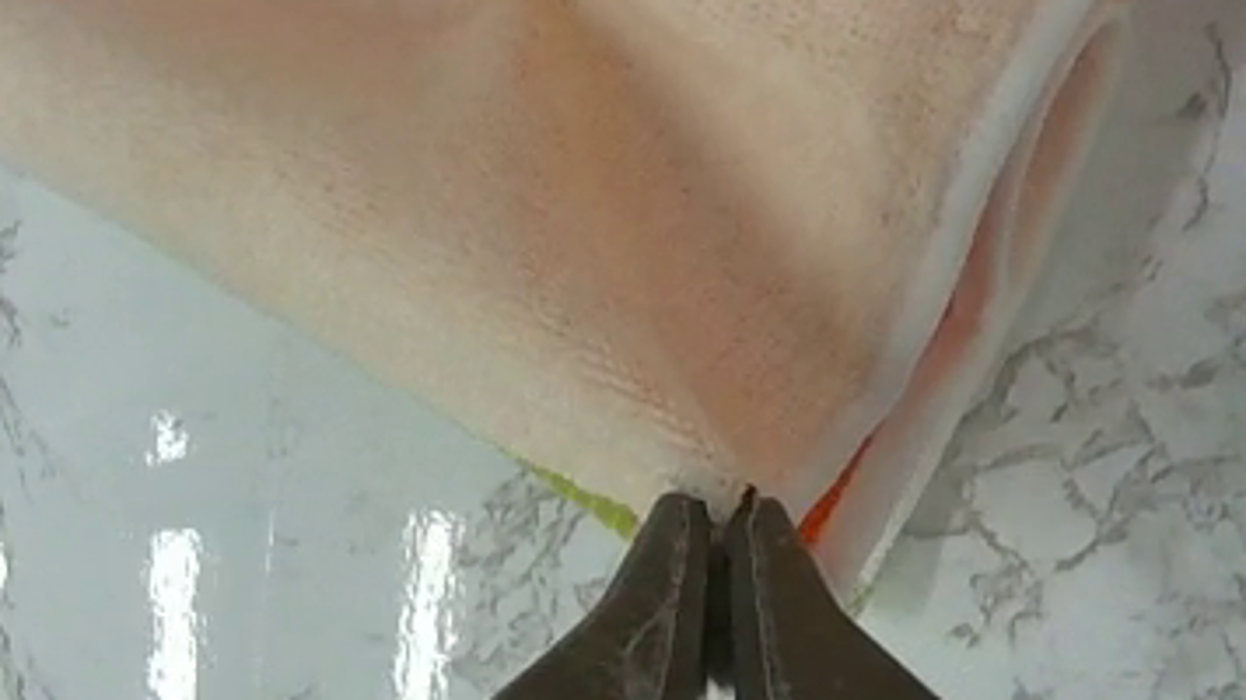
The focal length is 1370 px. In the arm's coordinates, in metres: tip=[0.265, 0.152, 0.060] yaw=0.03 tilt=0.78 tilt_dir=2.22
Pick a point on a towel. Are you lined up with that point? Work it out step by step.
Towel: pixel (593, 1)
Spot straight below the gripper: (790, 479)
Gap right in the image ≈ -0.035 m
Gap up in the image ≈ 0.054 m
Image right, in the arm's axes = (cos(yaw), sin(yaw)) = (cos(0.03), sin(0.03)) = (1.000, 0.030)
Image up, in the arm's axes = (-sin(yaw), cos(yaw)) = (-0.030, 1.000)
Move = gap right × image right + gap up × image up = -0.035 × (1.000, 0.030) + 0.054 × (-0.030, 1.000) = (-0.037, 0.053) m
Target = tip + move = (0.265, 0.152) + (-0.037, 0.053) = (0.228, 0.205) m
Distance to move = √((-0.037)² + 0.053²) = 0.065 m
Lined up (within 0.02 m)? 0.065 ≥ 0.02, so no
